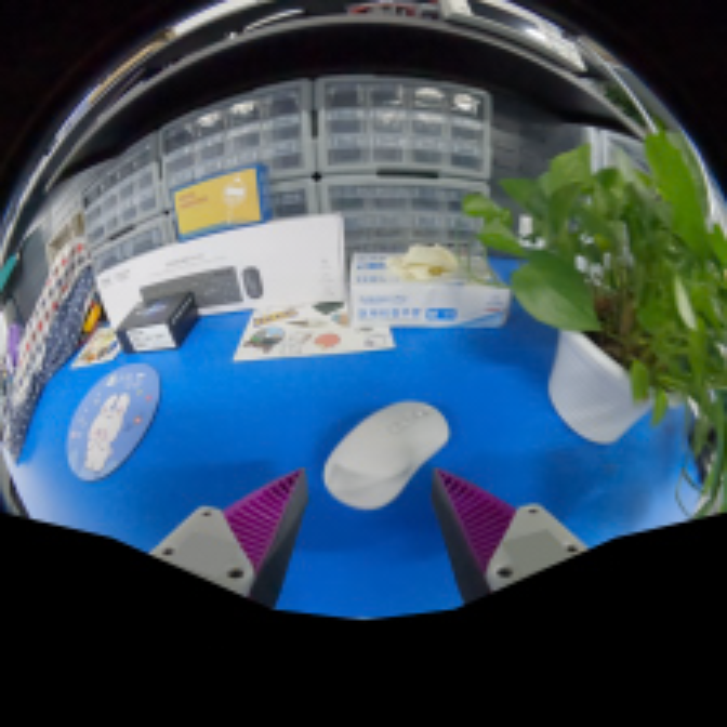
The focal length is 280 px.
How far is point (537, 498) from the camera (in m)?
0.189
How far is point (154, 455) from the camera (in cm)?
22.7
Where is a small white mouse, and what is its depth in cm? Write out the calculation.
Position in the image: (378, 459)
Edges: (358, 426), (411, 479)
Size in the image = sqrt((411 - 358)**2 + (479 - 426)**2) = 75 px
Real size ~ 5.8 cm
Depth = focal length * real size / size in the image = 280 * 5.8 / 75 = 21.7 cm
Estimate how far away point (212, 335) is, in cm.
38.9
